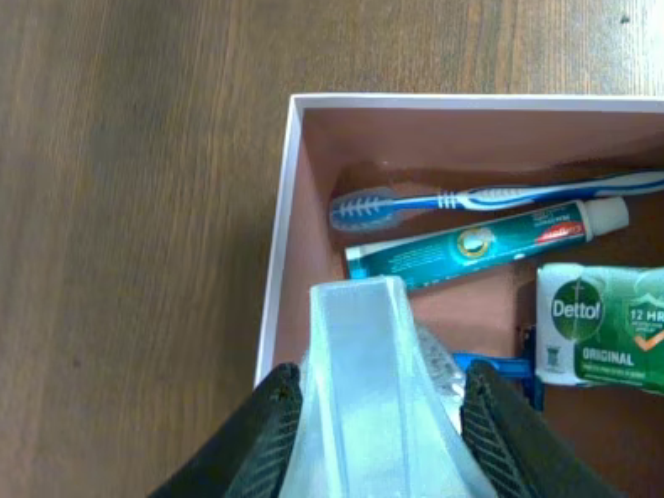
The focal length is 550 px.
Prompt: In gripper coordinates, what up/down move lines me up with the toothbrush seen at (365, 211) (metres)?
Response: It's 0.067 m down in the gripper's frame.

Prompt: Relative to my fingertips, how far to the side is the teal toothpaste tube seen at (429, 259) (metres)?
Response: That's 0.022 m to the right.

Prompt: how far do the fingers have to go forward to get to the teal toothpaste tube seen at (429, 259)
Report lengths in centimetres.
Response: 17.6 cm forward.

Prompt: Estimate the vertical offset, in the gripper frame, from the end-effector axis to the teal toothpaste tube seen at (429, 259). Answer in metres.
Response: Shift 0.087 m down.

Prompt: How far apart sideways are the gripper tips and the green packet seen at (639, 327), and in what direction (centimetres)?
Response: Estimate: 10.5 cm to the right.

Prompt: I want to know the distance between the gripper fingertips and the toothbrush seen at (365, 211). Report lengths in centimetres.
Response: Looks like 20.5 cm.

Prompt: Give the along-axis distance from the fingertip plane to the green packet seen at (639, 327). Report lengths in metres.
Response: 0.110 m more.

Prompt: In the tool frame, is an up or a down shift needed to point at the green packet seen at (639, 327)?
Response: You'd move down.

